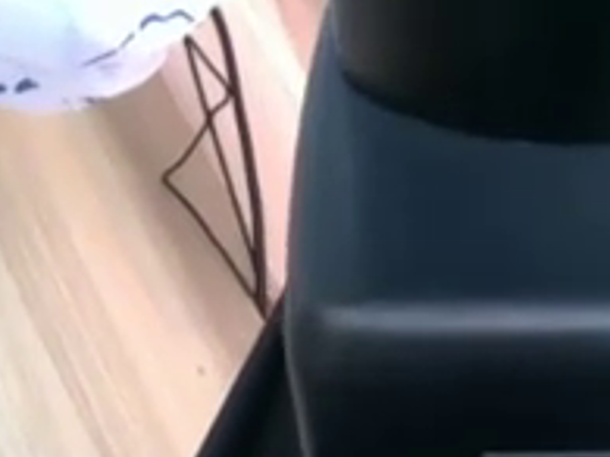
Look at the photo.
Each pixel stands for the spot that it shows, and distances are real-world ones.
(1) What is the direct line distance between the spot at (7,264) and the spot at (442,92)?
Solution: About 24.1 cm.
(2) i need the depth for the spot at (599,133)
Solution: 6.1 cm or so.
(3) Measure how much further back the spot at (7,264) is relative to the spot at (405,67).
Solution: By about 22.3 cm.
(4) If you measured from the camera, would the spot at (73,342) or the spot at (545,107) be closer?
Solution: The spot at (545,107) is nearer the lens.
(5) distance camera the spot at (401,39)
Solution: 6.4 cm or so.
